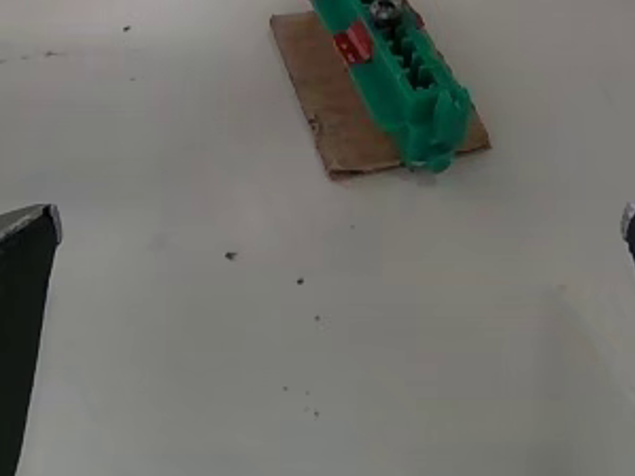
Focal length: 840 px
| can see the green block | true |
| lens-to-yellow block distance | not in frame |
